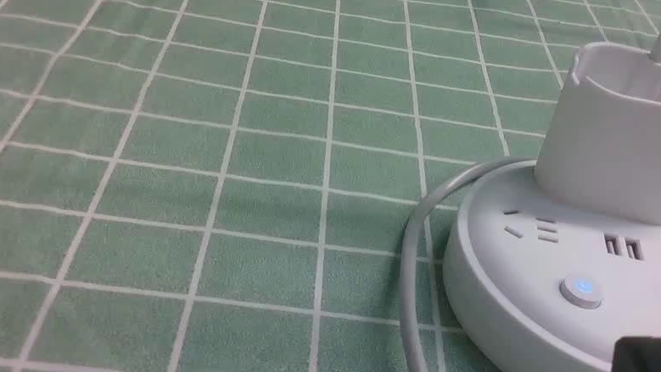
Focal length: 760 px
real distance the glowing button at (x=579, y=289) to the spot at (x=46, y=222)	0.216 meters
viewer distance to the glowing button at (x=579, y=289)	0.279 meters
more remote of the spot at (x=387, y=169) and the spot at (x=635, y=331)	the spot at (x=387, y=169)
